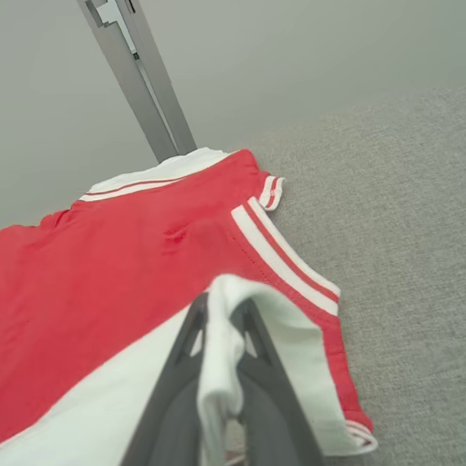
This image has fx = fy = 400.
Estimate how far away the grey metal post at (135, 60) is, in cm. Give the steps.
Physical size ≈ 7.7 cm
Edge pixels: (113, 73), (157, 50)
Size in the image = sqrt((157 - 113)^2 + (73 - 50)^2) = 50 px
Distance from the camera = focal length * physical size / size in the image = 400 * 7.7 / 50 = 61.6 cm
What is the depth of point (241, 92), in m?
0.639
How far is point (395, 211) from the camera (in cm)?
23.0
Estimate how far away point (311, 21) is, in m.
0.570
